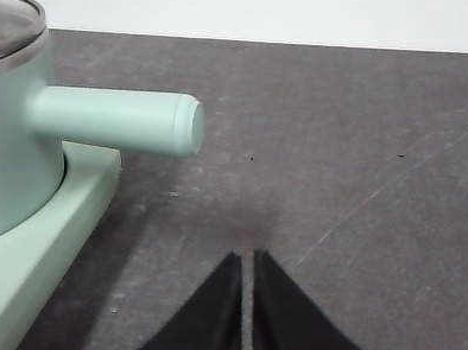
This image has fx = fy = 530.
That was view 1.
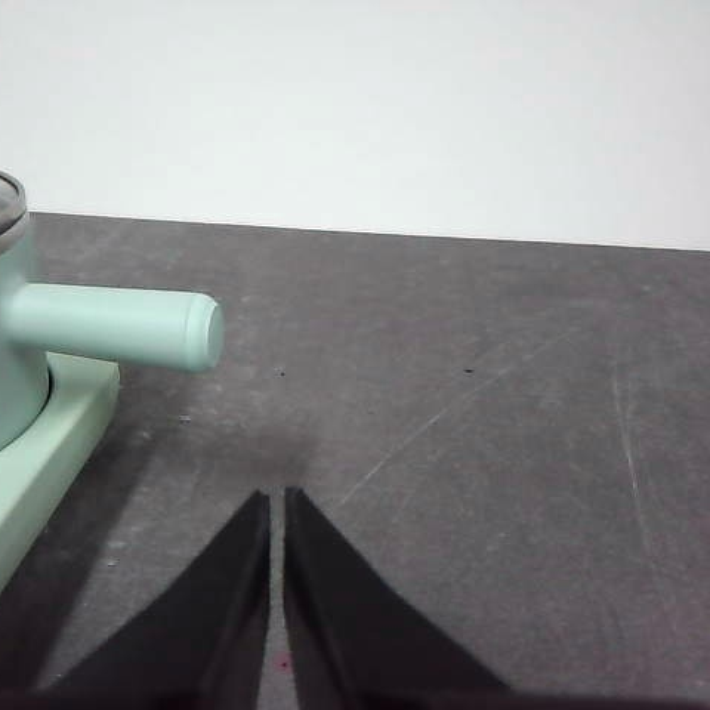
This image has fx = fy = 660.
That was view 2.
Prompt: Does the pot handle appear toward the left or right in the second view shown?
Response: left

